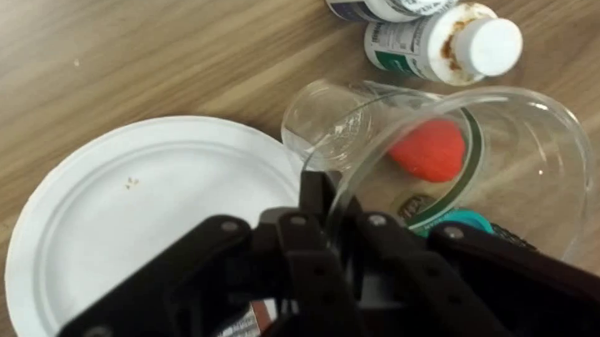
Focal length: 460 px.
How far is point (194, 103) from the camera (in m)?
0.29
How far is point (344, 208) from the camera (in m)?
0.14
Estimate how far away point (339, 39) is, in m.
0.30
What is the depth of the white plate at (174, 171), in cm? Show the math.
Physical span ≈ 18.4 cm
Edges: (6, 293), (258, 131)
Apparent span = sqrt((258 - 6)^2 + (293 - 131)^2) = 300 px
Distance = focal length * physical span / apparent span = 460 * 18.4 / 300 = 28.2 cm
